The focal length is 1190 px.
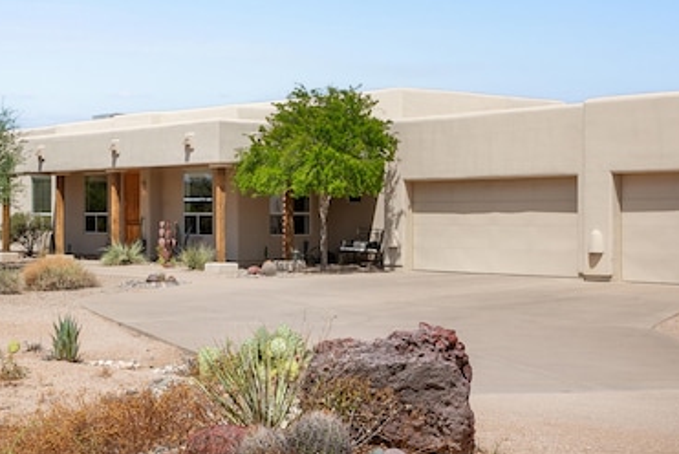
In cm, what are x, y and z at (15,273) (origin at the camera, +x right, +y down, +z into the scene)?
(-730, 105, 2670)

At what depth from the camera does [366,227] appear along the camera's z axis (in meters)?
33.2

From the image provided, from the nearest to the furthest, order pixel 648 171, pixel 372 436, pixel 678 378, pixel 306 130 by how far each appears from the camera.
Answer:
pixel 372 436 → pixel 678 378 → pixel 648 171 → pixel 306 130

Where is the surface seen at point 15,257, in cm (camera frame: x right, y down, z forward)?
(-1073, 100, 3924)

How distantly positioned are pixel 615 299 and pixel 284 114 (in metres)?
11.5

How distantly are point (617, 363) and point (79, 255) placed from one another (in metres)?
26.9

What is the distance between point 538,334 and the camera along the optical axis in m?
18.1

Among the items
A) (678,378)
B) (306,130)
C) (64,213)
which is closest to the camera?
(678,378)

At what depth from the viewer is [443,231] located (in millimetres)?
30251

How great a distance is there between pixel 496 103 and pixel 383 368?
94.0ft

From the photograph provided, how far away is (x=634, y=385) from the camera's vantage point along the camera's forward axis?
13.9m

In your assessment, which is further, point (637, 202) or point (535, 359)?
point (637, 202)

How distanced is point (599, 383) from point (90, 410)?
23.0 feet

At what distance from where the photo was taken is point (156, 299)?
76.0ft

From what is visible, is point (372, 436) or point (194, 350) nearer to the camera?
point (372, 436)

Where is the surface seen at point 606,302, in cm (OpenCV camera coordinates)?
(485, 137, 2195)

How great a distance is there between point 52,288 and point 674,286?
13.2 metres

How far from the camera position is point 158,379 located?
40.7ft

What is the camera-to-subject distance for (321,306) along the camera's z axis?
21675 millimetres

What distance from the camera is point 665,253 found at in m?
25.1

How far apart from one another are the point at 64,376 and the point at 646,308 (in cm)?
1128

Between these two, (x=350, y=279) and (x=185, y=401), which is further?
(x=350, y=279)

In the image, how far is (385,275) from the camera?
29.2 meters
